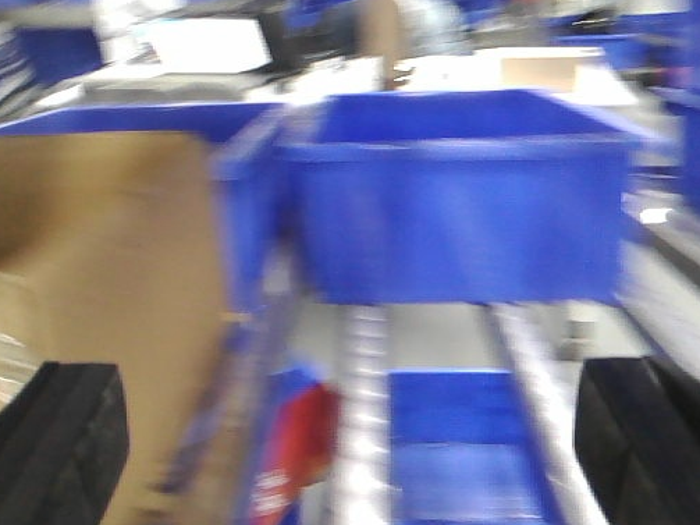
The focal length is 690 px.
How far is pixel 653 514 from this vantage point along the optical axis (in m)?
0.09

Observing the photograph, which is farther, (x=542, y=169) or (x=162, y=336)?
(x=542, y=169)

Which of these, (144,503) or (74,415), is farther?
(144,503)

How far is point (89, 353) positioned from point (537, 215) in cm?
46.3

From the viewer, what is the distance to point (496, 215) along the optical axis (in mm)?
663

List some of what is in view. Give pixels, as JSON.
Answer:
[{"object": "carton", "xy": [48, 254]}]

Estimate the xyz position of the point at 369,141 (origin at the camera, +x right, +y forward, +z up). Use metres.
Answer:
(0.029, 0.991, 0.177)

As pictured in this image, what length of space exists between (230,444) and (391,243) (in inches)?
11.54

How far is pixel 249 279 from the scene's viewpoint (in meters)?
0.67

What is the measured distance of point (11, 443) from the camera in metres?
0.10

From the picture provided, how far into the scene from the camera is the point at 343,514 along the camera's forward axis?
16.88 inches

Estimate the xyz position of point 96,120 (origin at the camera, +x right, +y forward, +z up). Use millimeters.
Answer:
(-332, 887, 186)

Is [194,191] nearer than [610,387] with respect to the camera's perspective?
No

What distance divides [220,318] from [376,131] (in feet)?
1.59

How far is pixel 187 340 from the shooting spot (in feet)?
1.61

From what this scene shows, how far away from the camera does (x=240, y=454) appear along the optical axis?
461 mm

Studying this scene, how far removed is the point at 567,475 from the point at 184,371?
26.2cm

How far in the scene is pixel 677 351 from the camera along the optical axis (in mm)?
607
